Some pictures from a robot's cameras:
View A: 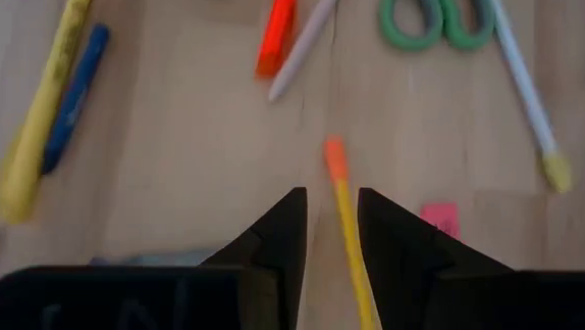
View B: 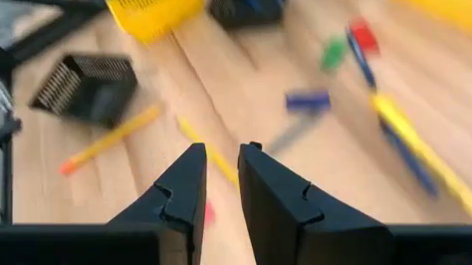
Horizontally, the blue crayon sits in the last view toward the right.
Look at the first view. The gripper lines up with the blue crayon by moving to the left.
